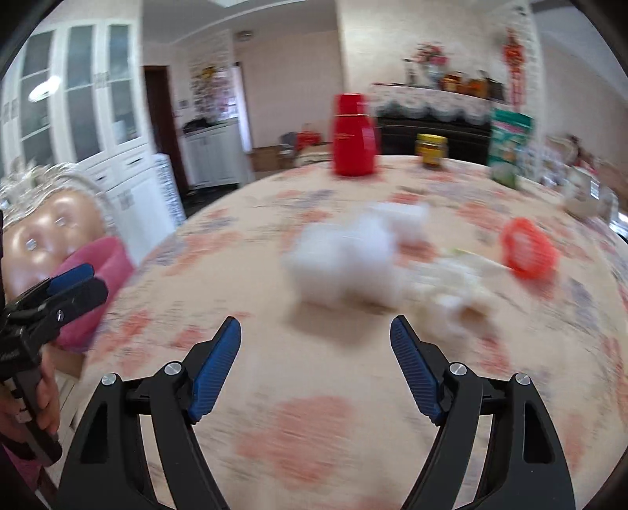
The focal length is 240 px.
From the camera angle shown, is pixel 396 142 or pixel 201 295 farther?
pixel 396 142

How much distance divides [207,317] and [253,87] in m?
4.42

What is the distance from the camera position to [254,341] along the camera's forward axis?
22.0 cm

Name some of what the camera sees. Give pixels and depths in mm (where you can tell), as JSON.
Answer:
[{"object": "pink bin", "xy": [112, 266], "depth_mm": 306}, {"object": "tan padded chair", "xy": [43, 235]}, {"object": "green packet", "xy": [510, 137]}, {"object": "yellow jar", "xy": [432, 151], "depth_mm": 645}, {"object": "red thermos", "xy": [353, 135], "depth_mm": 578}]

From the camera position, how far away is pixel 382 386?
17.1 centimetres

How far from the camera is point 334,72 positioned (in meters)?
2.98

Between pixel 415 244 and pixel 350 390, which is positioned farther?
pixel 415 244

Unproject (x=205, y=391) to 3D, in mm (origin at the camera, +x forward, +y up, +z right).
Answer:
(69, -46, -38)

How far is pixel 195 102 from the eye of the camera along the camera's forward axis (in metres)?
2.69

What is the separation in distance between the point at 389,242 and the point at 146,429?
0.947 ft

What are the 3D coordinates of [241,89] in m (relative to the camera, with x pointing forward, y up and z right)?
(3.325, 2.975, -1.295)

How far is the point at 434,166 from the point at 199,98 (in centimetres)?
350.8

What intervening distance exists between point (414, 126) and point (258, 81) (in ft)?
9.68

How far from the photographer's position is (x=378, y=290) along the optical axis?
23.4cm

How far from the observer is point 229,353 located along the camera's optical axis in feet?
0.32

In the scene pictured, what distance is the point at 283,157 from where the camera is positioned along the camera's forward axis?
3792mm

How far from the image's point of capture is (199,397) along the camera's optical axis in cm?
6.2

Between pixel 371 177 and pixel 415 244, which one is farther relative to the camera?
pixel 371 177
